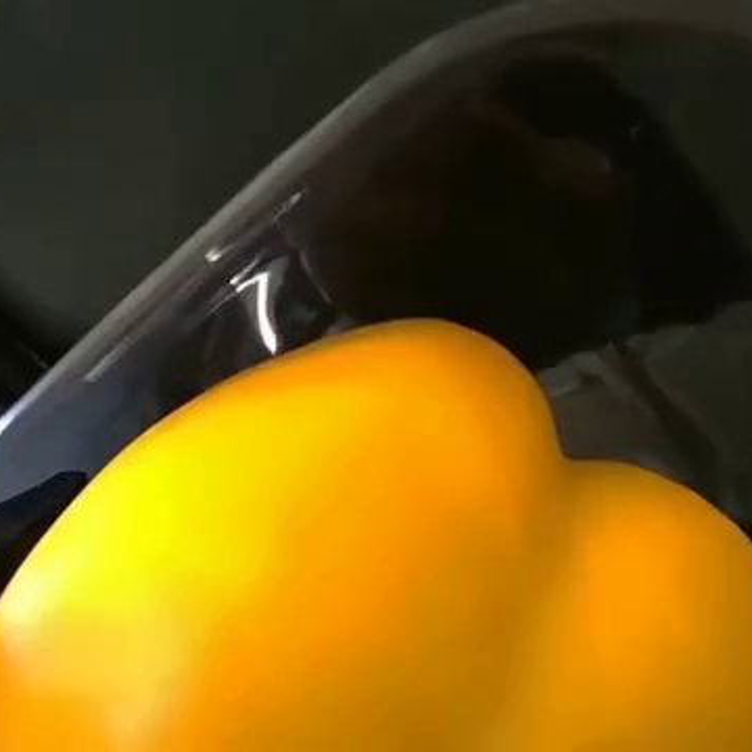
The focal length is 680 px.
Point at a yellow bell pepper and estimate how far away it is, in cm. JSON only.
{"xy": [339, 575], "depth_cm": 5.9}
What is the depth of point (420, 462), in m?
0.065
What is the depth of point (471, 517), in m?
0.064
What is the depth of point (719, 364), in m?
0.139
